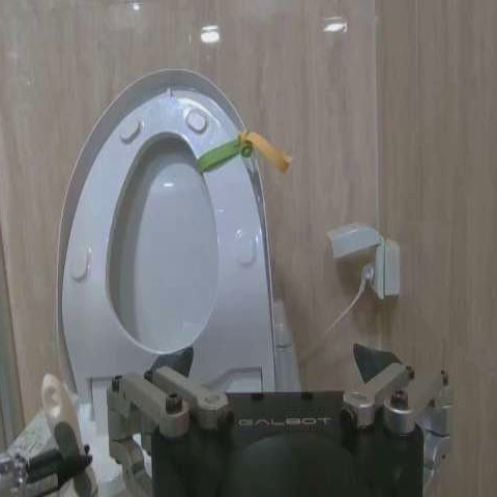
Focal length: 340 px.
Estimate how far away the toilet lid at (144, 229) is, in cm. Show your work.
True span ≈ 37.0 cm
Opposite edges: (60, 233), (264, 224)
Apparent span = √((264 − 60)² + (233 − 224)²) = 204 px
Distance = focal length × true span / apparent span = 340 × 37.0 / 204 = 61.7 cm
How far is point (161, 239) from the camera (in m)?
0.65
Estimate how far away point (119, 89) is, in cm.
89.2
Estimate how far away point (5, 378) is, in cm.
96.5
